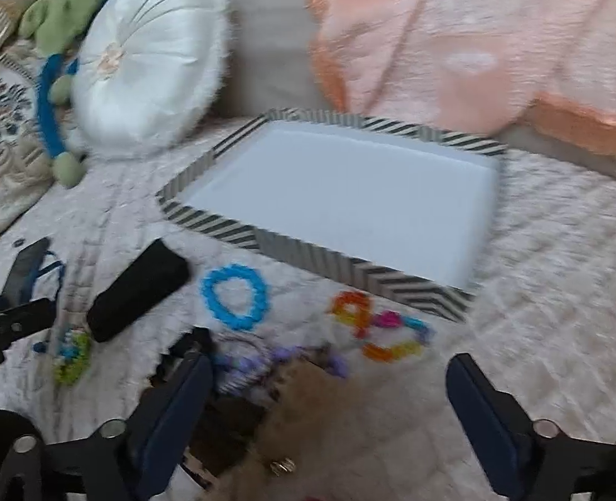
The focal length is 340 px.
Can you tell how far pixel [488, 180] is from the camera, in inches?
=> 13.6 inches.
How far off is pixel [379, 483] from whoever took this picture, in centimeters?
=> 15.8 centimeters.
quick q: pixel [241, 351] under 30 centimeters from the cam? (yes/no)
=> Yes.
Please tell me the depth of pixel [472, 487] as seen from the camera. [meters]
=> 0.144 meters.
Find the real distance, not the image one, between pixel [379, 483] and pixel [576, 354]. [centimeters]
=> 17.0 centimeters.
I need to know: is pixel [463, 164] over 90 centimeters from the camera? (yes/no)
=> No.
